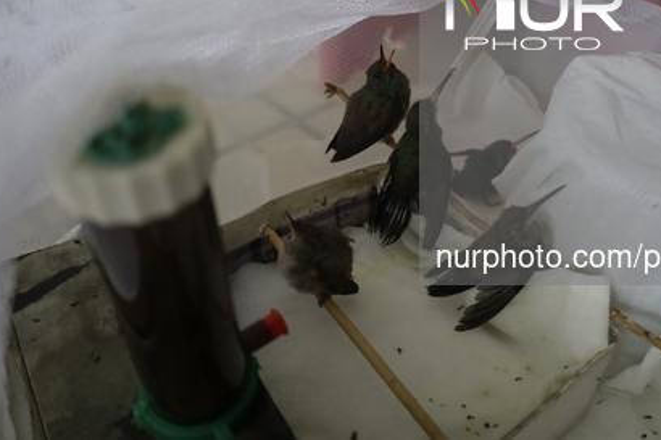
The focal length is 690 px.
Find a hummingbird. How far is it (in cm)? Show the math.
Pixel: (410, 179)
Edges: (395, 240), (447, 73)
Span in the image = sqrt((447 - 395)^2 + (240 - 73)^2) = 175 px
True span ≈ 10.2 cm
Depth = focal length * true span / span in the image = 690 * 10.2 / 175 = 40.2 cm
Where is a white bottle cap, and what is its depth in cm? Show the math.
Pixel: (142, 165)
Edges: (70, 211), (207, 121)
Span in the image = sqrt((207 - 70)^2 + (211 - 121)^2) = 164 px
True span ≈ 4.7 cm
Depth = focal length * true span / span in the image = 690 * 4.7 / 164 = 19.8 cm
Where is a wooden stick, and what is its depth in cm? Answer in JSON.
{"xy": [644, 331], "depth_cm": 34.5}
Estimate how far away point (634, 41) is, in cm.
47.5
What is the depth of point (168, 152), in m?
0.195
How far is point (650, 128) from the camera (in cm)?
38.7
